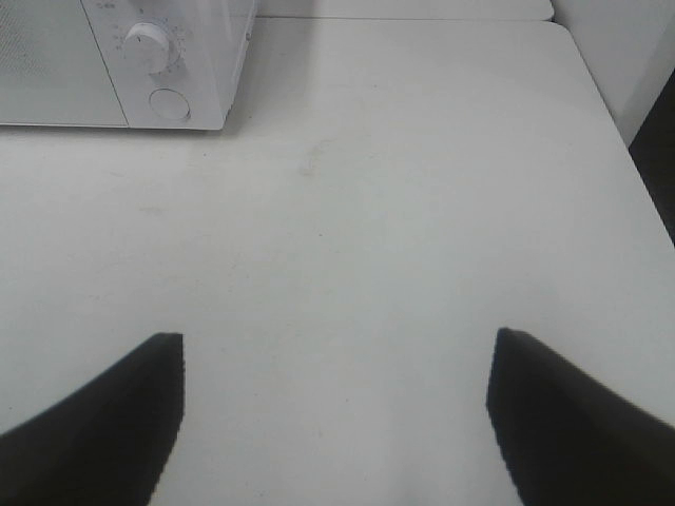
- How far would I have to move to get from the surface at (609, 163) to the surface at (471, 289) in a straight line? Measure in cm.
- The distance is about 21.5 cm.
- Quick one: depth of the surface at (609, 163)? Measure in cm.
- Roughly 51.5 cm from the viewpoint.
- Which has the larger distance to the camera, the surface at (417, 442) or the surface at (545, 133)?
- The surface at (545, 133) lies farther out.
- Can you tell me which is farther away, the surface at (203, 315) or the surface at (591, 151)?
- The surface at (591, 151) is deeper.
- how far between the surface at (591, 151) and the surface at (417, 442)
Measure in cm.
- Around 34.6 cm, point to point.
